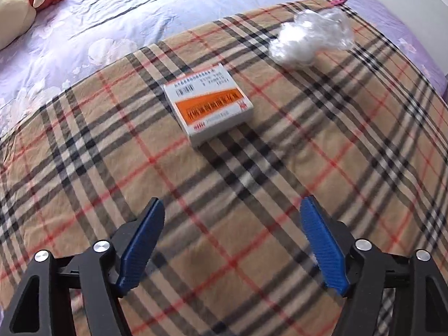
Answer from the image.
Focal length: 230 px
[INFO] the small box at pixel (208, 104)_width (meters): 0.050
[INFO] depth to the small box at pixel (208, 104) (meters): 0.155
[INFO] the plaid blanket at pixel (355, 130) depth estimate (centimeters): 17.7
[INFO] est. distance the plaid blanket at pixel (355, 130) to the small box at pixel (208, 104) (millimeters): 127
